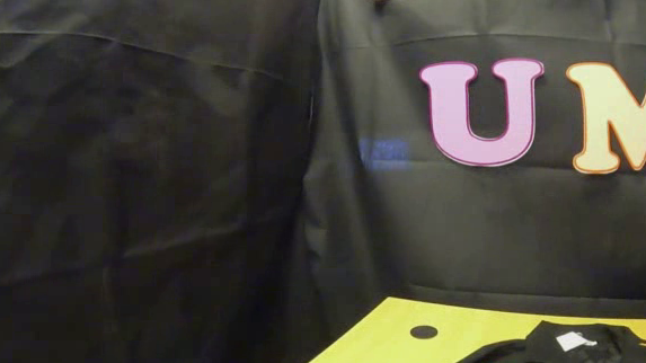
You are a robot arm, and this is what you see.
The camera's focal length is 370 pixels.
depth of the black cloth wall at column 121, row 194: 50.4 cm
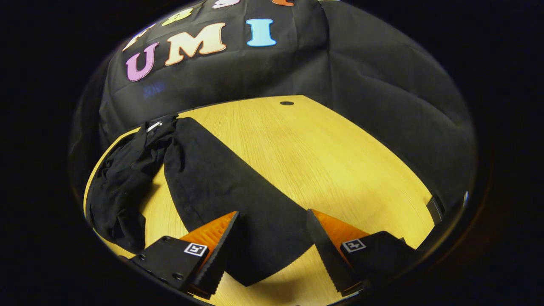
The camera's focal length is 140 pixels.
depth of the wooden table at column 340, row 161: 21.4 cm
